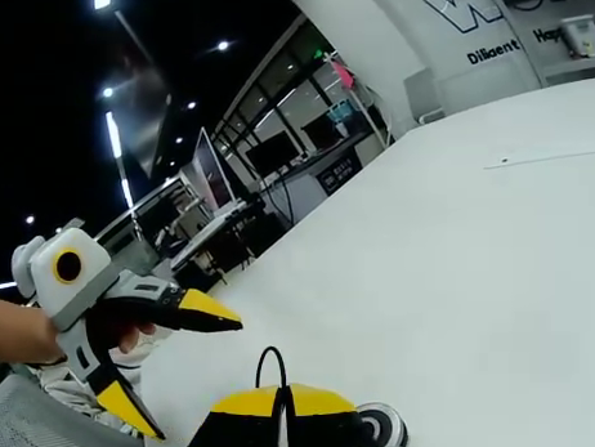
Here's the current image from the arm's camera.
- closer to viewer the spot at x=459, y=103 vs the spot at x=486, y=353: The spot at x=486, y=353
- the spot at x=353, y=133 compared to the spot at x=299, y=47, nearer: The spot at x=353, y=133
- 3D dist the spot at x=353, y=133 to the spot at x=188, y=348: 267 cm
- the spot at x=188, y=348 compared to the spot at x=191, y=293, nearer: The spot at x=191, y=293
- distance camera to the spot at x=325, y=238: 48 cm
